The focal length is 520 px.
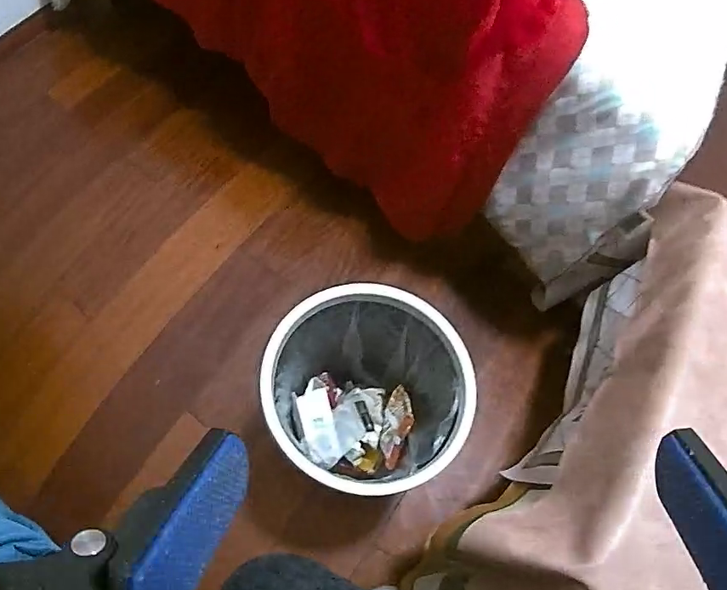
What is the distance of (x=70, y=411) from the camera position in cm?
77.1

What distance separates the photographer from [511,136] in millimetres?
679

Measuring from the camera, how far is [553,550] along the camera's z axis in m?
0.400

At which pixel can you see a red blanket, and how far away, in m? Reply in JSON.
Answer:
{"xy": [360, 22], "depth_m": 0.685}

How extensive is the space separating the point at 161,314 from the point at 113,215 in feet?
0.803

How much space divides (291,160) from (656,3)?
2.578ft

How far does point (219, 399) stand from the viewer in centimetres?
82.1

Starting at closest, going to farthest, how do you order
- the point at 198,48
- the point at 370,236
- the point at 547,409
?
the point at 547,409 < the point at 370,236 < the point at 198,48

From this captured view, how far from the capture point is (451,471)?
81.4 cm

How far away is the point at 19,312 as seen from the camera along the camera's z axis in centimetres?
82.8

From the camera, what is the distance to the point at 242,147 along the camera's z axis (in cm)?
104.7

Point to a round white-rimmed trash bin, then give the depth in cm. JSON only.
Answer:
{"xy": [275, 379], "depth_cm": 59.0}

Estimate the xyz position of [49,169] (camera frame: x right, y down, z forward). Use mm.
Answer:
(-695, -260, 968)

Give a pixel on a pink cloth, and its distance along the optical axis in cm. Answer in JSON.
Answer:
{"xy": [692, 388], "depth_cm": 44.4}

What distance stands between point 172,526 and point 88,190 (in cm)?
105.4

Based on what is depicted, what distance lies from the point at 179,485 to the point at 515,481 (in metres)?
0.621

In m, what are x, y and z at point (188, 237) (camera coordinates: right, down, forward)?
(-0.332, -0.104, 0.941)

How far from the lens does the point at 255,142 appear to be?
1.057 meters

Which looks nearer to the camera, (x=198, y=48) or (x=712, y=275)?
(x=712, y=275)

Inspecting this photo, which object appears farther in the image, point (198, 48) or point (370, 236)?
point (198, 48)
